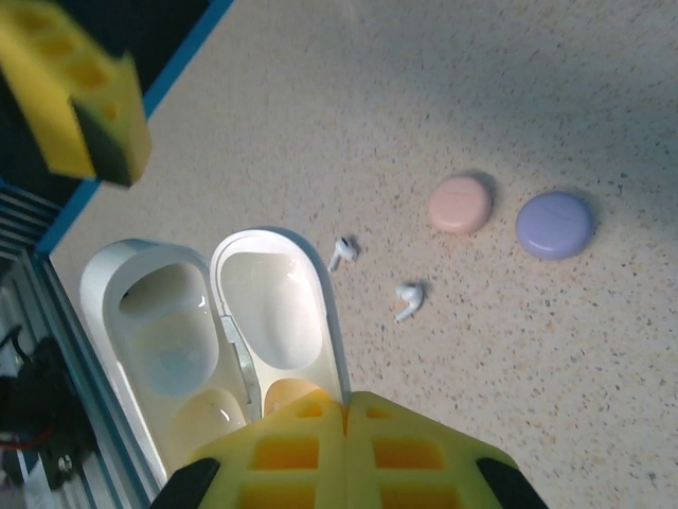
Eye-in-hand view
Estimate the pink case at pixel (459,203)'s real width, not how big it looks in the image. Answer in cm.
Answer:
Maybe 4.9 cm.
How far back from the lens is the white charging case at pixel (270,303) (cm)?
Answer:
The white charging case at pixel (270,303) sits about 9.4 cm away.
From the camera, how far is the purple case at pixel (555,225) (cm)?
Answer:
The purple case at pixel (555,225) sits about 28.2 cm away.
what is distance of the pink case at pixel (459,203) to the camera
Answer in cm.
Answer:
About 32.2 cm.
